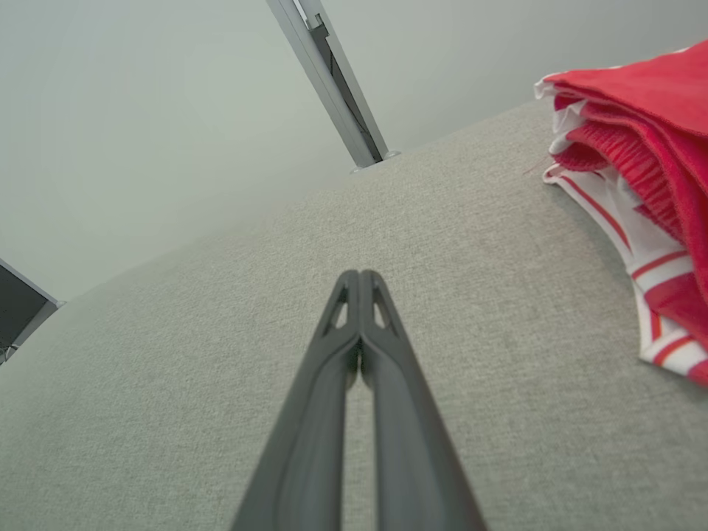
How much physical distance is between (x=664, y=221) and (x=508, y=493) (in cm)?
11.1

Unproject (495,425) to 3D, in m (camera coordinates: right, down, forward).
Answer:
(0.057, 0.065, 0.143)

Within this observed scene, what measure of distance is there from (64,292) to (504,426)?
125.4 centimetres

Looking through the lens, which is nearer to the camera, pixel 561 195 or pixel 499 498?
pixel 499 498

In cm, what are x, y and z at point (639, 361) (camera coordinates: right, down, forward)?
(11.1, 3.7, 13.4)

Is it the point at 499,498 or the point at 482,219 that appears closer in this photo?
the point at 499,498

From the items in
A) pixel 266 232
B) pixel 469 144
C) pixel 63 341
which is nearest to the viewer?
pixel 469 144

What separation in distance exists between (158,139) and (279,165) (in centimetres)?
23.7

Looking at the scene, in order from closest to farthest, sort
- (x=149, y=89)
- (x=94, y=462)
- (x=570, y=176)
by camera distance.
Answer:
(x=570, y=176)
(x=94, y=462)
(x=149, y=89)

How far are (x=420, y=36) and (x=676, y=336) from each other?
0.583m

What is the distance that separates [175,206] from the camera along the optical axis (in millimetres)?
803

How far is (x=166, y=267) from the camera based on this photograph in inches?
18.28

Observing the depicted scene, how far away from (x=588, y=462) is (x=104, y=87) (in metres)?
0.840

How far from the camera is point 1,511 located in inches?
10.23

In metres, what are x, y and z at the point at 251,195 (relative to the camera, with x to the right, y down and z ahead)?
(-0.217, -0.149, 0.767)

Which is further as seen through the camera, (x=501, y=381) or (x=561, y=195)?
(x=561, y=195)

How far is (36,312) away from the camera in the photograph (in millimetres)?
1806

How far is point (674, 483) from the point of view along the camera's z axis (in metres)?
0.107

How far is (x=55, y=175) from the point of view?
770mm

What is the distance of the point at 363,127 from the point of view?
26.52 inches

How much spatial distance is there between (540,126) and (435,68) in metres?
0.362

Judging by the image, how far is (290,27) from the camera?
1.852 ft

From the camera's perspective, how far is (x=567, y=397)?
13.8 cm
